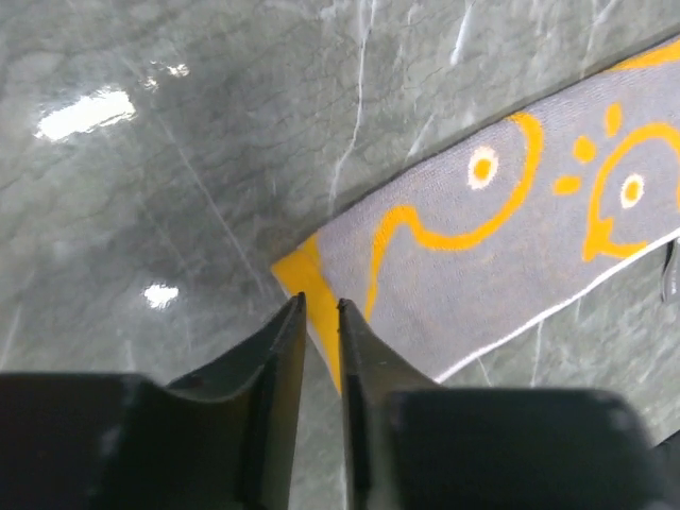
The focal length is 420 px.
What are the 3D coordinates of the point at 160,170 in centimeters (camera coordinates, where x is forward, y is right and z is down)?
(15.8, -6.8, -3.3)

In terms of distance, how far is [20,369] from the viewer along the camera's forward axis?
163 mm

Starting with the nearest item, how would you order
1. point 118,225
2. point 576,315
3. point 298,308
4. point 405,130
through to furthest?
point 298,308, point 118,225, point 405,130, point 576,315

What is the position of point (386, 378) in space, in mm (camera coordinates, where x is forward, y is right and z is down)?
(78, 9, 23)

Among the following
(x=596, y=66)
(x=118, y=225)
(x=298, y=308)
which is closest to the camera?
(x=298, y=308)

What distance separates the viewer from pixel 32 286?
155 mm

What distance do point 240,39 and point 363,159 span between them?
0.068 meters

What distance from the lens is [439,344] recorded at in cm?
22.4

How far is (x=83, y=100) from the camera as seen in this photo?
0.467 ft

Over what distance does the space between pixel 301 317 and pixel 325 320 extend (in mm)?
68

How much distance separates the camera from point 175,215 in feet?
0.541

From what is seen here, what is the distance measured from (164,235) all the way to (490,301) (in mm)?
167

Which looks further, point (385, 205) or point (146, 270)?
point (385, 205)

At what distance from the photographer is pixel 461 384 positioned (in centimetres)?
25.2

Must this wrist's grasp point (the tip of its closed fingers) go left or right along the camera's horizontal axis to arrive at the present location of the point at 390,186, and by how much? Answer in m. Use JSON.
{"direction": "right", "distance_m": 0.030}

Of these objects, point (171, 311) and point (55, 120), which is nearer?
point (55, 120)

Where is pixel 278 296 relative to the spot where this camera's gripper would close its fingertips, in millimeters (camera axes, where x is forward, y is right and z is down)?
(42, -21, 0)

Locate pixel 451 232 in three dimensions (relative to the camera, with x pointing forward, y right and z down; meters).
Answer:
(0.202, 0.055, -0.012)

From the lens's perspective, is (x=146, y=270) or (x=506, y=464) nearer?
(x=506, y=464)

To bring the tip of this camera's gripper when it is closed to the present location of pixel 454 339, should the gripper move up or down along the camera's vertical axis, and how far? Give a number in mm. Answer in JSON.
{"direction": "down", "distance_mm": 27}

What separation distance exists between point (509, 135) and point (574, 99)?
0.045 meters

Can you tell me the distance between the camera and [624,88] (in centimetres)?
21.4

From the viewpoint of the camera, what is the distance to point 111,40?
0.459 feet

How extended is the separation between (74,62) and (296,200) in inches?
3.62

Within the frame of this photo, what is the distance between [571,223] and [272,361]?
205 mm

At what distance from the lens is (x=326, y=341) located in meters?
0.199

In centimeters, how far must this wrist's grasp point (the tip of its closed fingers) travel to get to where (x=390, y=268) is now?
5.8
